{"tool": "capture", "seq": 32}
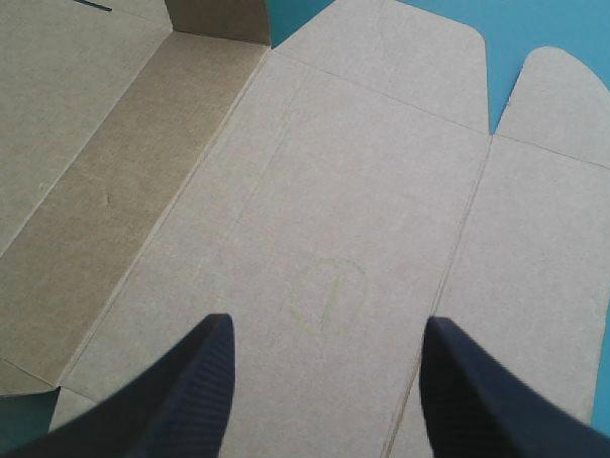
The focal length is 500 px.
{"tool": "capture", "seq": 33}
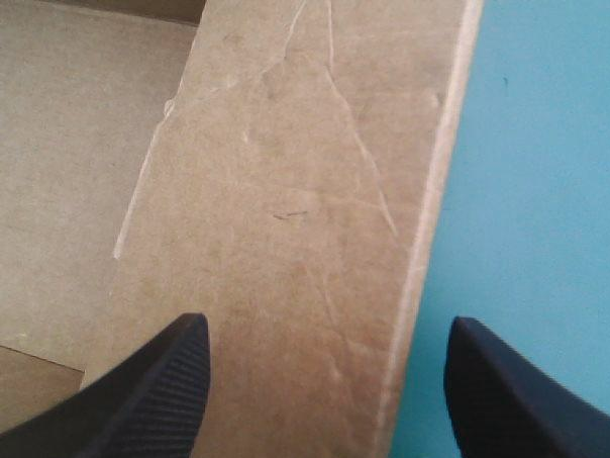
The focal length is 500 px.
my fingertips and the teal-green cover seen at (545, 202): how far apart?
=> 14.5 centimetres
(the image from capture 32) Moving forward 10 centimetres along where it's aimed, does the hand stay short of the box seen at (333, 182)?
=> yes
